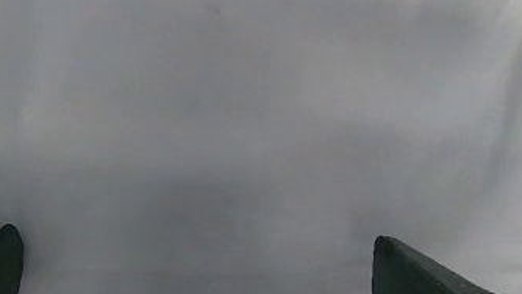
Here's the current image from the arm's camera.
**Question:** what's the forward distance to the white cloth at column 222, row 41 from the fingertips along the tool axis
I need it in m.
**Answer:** 0.042m

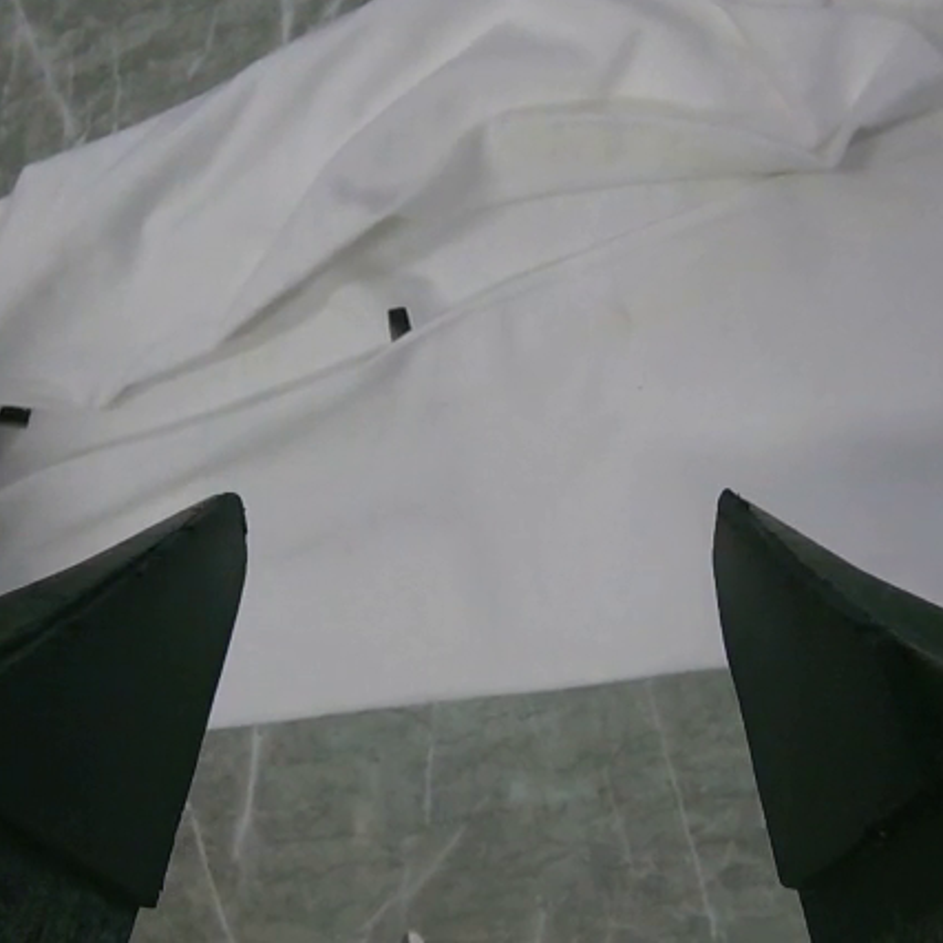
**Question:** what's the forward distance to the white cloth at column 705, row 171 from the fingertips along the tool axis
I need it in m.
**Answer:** 0.143m

